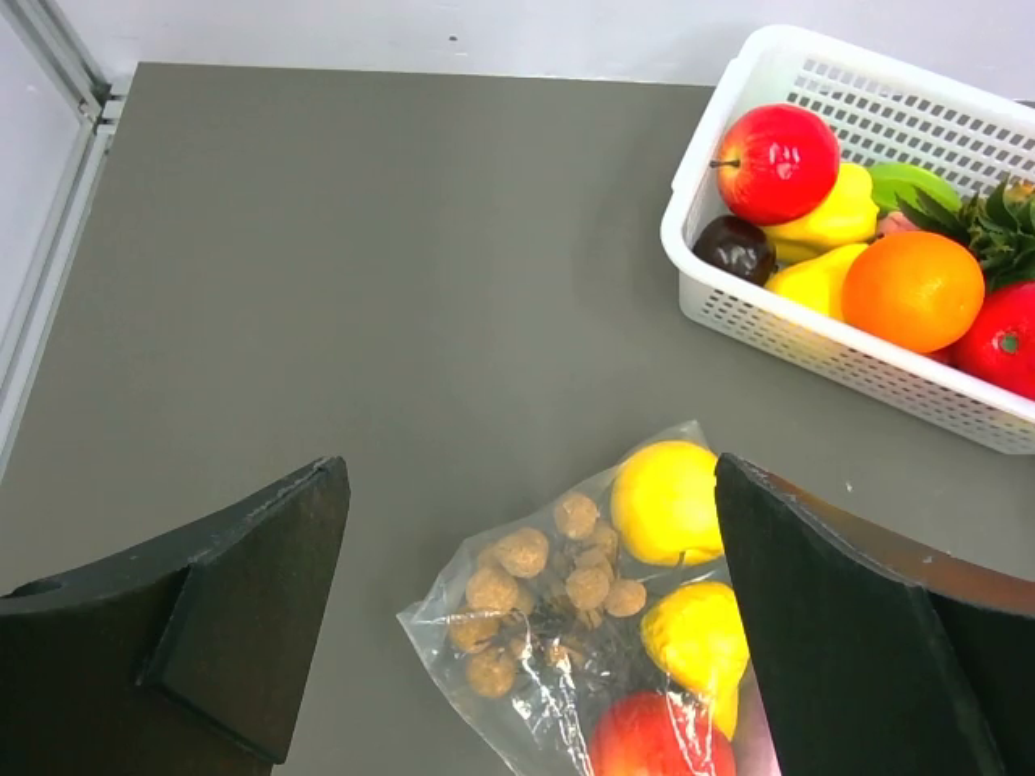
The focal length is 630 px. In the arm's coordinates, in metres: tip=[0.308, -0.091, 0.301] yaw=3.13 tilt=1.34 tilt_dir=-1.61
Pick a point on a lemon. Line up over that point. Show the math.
Lemon: at (663, 497)
Going straight down, the gripper lands at: (500, 596)
Gap right in the image ≈ 0.093 m
Gap up in the image ≈ 0.059 m
Image right, in the arm's axes = (cos(yaw), sin(yaw)) = (cos(3.13), sin(3.13)) = (-1.000, 0.012)
Image up, in the arm's axes = (-sin(yaw), cos(yaw)) = (-0.012, -1.000)
Move = gap right · image right + gap up · image up = 0.093 · (-1.000, 0.012) + 0.059 · (-0.012, -1.000) = (-0.094, -0.058) m
Target = tip + move = (0.308, -0.091) + (-0.094, -0.058) = (0.214, -0.149) m
Length of the move = √((-0.094)² + (-0.058)²) = 0.110 m
Lined up already (within 0.02 m)? 0.110 ≥ 0.02, so no
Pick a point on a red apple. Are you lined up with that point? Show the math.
Red apple: at (778, 162)
Going straight down, the gripper lands at: (500, 596)
Gap right in the image ≈ 0.177 m
Gap up in the image ≈ 0.270 m
Image right, in the arm's axes = (cos(yaw), sin(yaw)) = (cos(3.13), sin(3.13)) = (-1.000, 0.012)
Image up, in the arm's axes = (-sin(yaw), cos(yaw)) = (-0.012, -1.000)
Move = gap right · image right + gap up · image up = 0.177 · (-1.000, 0.012) + 0.270 · (-0.012, -1.000) = (-0.180, -0.268) m
Target = tip + move = (0.308, -0.091) + (-0.180, -0.268) = (0.128, -0.359) m
Length of the move = √((-0.180)² + (-0.268)²) = 0.323 m
Lined up (within 0.02 m)? 0.323 ≥ 0.02, so no
